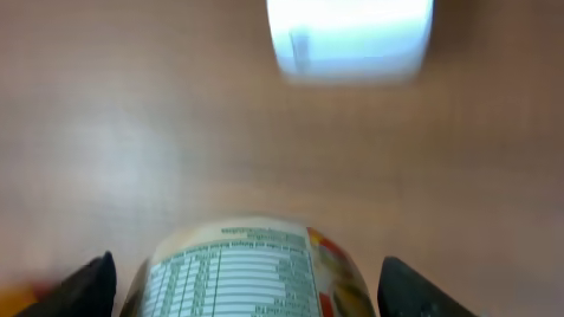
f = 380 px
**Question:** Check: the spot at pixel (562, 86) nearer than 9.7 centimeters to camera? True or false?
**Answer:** False

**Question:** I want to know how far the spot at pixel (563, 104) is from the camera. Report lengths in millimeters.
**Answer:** That's 239 millimeters.

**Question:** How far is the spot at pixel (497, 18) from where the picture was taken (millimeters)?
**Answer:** The camera is 252 millimeters from the spot at pixel (497, 18).

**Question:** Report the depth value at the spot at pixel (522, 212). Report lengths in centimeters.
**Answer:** Estimated at 23.5 centimeters.

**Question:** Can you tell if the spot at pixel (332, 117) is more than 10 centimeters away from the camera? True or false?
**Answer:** True

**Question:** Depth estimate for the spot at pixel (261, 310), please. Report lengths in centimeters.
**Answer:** Somewhere near 6.9 centimeters.

